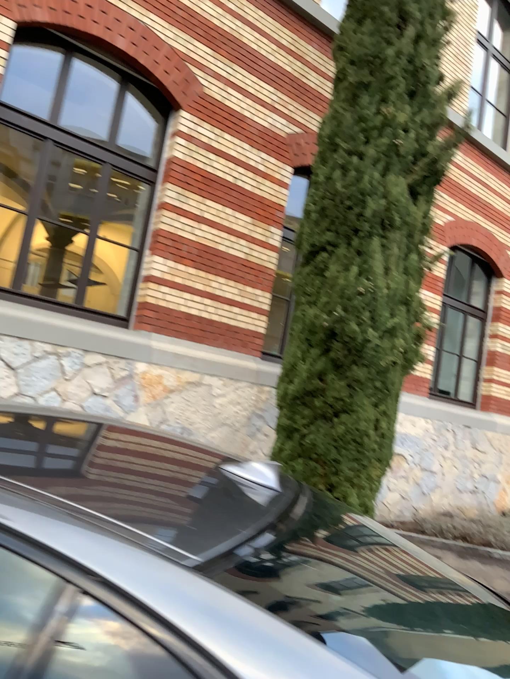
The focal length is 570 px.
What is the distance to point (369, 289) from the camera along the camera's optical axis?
497cm

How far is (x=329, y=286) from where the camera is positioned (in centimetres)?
498

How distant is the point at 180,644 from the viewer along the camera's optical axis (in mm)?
774

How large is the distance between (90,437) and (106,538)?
41cm

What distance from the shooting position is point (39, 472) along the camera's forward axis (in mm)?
1050

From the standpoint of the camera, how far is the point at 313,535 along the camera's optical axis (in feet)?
4.05

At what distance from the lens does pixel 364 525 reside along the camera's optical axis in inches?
57.9

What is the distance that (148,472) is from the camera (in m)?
1.18

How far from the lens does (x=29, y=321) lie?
500 cm

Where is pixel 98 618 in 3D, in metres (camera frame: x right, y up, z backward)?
(-0.22, -0.40, -0.80)

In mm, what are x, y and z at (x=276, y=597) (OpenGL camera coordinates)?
(35, -420, -897)

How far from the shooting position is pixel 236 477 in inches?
54.1

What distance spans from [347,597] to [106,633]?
642 mm

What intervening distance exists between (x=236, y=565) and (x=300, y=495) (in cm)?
46

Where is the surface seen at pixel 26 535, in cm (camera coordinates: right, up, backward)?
(-35, -31, -86)
